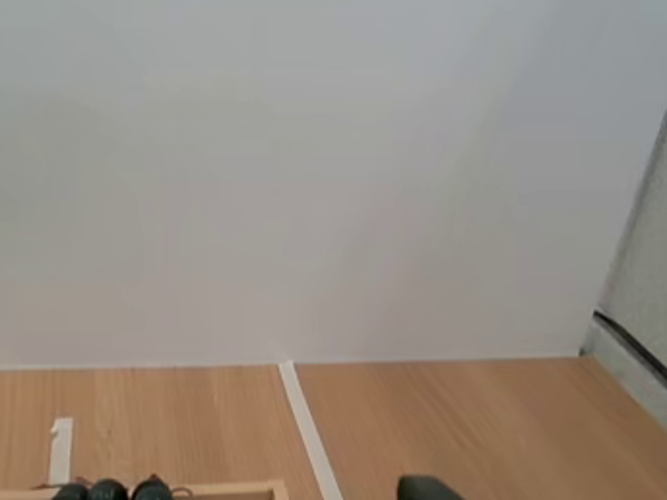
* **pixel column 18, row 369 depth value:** 524 mm.
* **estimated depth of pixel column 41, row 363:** 528 mm.
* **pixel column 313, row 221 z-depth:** 532 mm.
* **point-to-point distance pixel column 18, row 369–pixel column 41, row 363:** 17 mm.
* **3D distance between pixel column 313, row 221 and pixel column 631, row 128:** 240 mm.
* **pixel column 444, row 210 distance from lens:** 556 mm.
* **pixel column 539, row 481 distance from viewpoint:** 499 mm.
